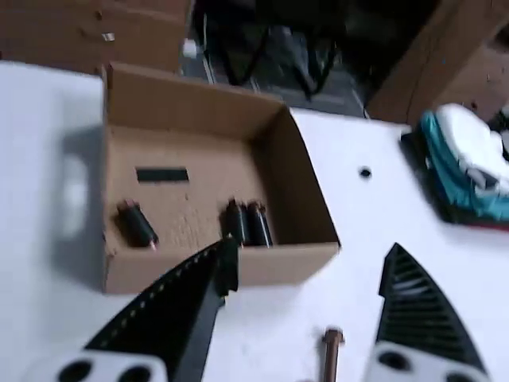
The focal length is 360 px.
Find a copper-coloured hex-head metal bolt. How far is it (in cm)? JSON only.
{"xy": [332, 338], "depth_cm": 31.3}
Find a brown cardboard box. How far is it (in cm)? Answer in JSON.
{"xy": [235, 139], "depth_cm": 42.8}
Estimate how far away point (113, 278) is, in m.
0.255
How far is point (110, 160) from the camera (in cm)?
34.8
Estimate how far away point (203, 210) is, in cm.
35.4
